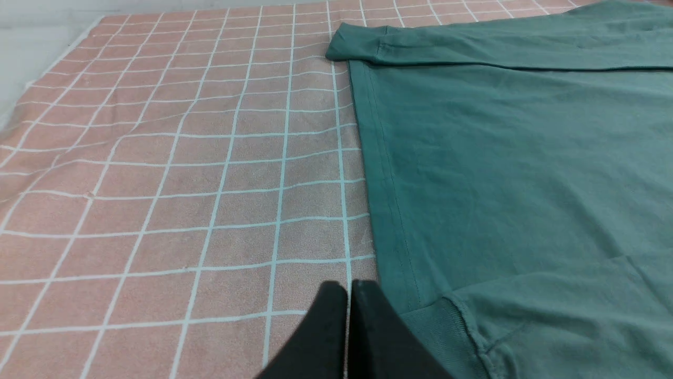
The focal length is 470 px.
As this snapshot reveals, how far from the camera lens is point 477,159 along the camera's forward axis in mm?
377

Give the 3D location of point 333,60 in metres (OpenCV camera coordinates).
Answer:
(-0.006, -0.155, 0.545)

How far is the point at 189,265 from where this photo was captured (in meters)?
0.31

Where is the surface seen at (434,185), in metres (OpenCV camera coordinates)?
(0.072, -0.008, 0.356)

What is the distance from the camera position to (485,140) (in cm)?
39.6

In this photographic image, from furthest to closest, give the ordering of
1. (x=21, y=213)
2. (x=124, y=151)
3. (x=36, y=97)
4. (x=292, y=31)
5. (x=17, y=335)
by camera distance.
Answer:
1. (x=292, y=31)
2. (x=36, y=97)
3. (x=124, y=151)
4. (x=21, y=213)
5. (x=17, y=335)

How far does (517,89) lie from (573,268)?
213 millimetres

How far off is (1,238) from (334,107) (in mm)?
288

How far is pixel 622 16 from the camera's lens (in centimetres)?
57.0

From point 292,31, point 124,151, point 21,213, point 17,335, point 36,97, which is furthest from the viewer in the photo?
point 292,31

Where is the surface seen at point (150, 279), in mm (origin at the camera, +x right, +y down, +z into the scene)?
(-119, 53, 302)

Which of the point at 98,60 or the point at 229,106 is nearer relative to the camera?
the point at 229,106

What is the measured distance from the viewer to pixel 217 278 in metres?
0.30

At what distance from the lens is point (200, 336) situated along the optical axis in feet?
0.88

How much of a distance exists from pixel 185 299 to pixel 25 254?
12.7 cm

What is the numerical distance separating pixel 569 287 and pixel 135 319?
254 millimetres

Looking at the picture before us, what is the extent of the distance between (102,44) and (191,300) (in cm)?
48.1

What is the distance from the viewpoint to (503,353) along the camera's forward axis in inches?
9.77

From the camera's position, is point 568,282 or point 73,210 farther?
point 73,210

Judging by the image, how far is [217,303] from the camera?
0.28 meters

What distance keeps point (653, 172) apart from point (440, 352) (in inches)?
9.21

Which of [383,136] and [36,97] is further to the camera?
[36,97]

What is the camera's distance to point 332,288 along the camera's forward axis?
11.0cm
